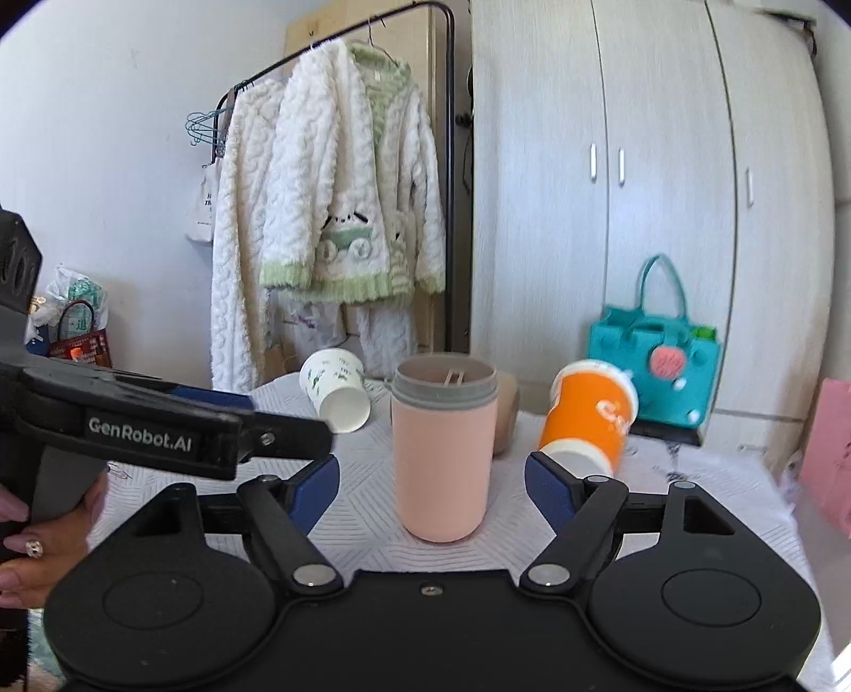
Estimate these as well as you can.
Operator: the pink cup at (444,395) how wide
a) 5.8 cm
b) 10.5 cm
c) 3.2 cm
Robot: a)
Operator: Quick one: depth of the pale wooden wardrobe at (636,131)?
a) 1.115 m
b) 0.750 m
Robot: b)
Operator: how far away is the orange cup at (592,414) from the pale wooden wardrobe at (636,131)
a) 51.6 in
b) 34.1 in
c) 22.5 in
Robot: b)
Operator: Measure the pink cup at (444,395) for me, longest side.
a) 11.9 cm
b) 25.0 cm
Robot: a)
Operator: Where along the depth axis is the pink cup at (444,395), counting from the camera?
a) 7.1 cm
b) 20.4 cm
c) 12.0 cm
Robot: b)
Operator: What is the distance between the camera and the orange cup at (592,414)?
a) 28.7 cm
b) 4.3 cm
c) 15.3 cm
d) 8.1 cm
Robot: a)
